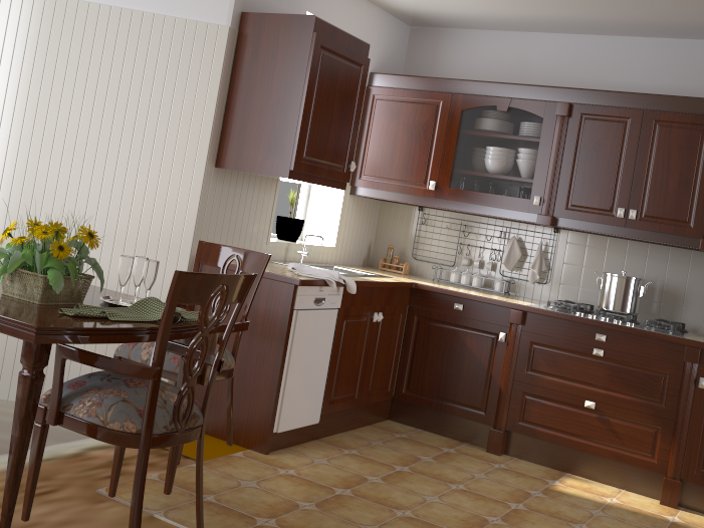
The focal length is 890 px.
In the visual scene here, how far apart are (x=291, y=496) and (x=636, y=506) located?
1.75 metres

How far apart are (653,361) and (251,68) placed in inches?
97.1

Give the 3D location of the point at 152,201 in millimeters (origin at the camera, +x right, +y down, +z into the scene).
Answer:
(-964, -303, 4261)

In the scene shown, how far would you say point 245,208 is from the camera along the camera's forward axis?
4.61 m

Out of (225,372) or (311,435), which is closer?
(225,372)

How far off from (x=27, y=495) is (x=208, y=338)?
64 cm

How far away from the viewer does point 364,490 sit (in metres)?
3.85

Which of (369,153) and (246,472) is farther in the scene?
(369,153)

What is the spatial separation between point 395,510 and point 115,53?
245 centimetres

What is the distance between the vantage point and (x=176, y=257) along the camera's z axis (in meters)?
4.28

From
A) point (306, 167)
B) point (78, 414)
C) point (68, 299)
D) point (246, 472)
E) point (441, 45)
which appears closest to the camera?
point (78, 414)

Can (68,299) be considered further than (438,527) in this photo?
No

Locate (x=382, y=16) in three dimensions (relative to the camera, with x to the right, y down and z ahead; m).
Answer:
(0.19, -1.56, 5.50)

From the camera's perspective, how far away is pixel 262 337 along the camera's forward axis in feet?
13.6

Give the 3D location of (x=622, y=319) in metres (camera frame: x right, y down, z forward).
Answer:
(1.43, 0.29, 4.77)

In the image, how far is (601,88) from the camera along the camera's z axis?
5.23m

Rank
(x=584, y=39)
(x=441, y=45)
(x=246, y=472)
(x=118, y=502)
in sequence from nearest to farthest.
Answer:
(x=118, y=502), (x=246, y=472), (x=584, y=39), (x=441, y=45)

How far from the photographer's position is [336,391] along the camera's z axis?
181 inches

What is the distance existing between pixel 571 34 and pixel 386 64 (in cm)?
117

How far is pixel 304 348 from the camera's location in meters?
4.22

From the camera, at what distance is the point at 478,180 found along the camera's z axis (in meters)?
5.11

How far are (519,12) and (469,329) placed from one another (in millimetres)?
1834

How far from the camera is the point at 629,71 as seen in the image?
516cm
